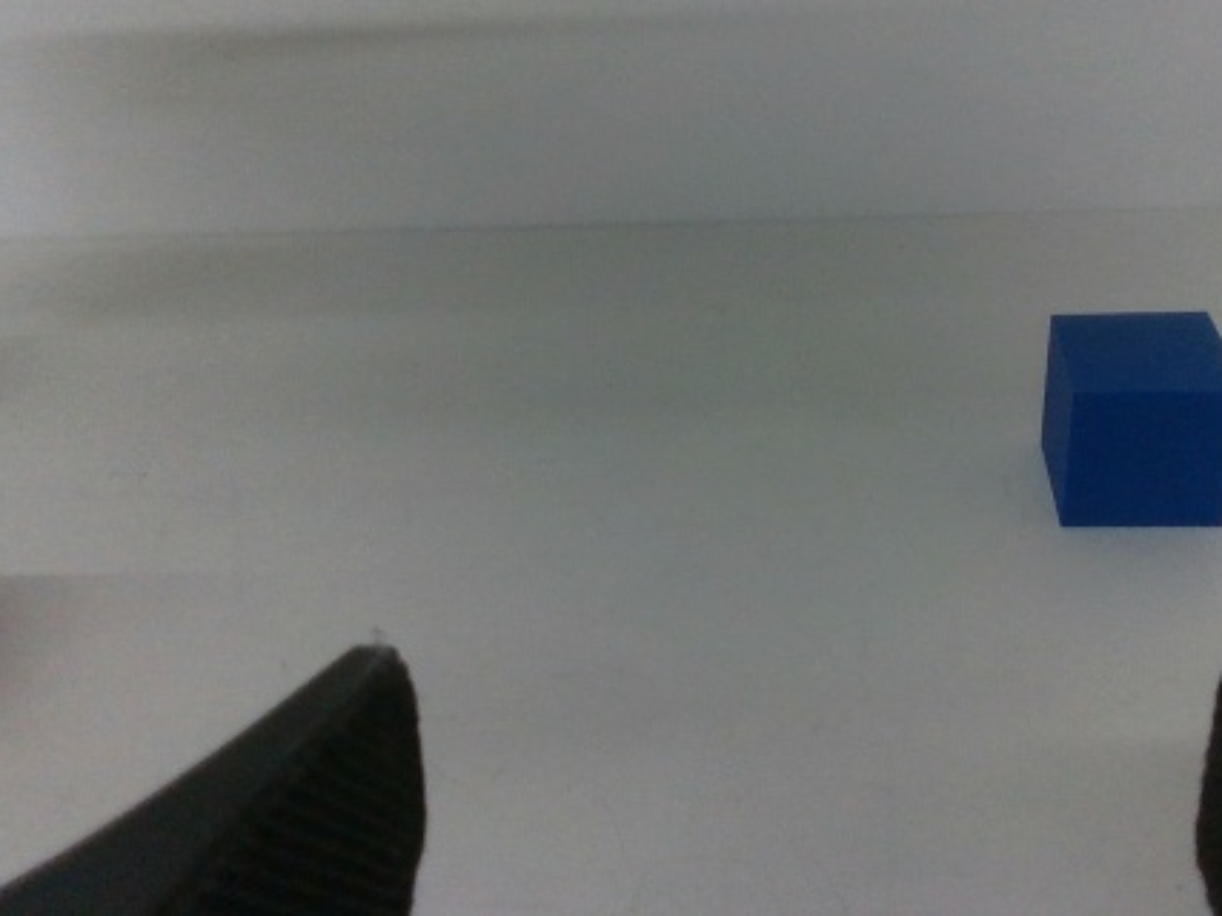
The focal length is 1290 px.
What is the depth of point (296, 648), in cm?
38.6
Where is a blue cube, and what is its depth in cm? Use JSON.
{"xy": [1140, 387], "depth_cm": 38.8}
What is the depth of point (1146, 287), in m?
0.566
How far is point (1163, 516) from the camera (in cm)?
41.4
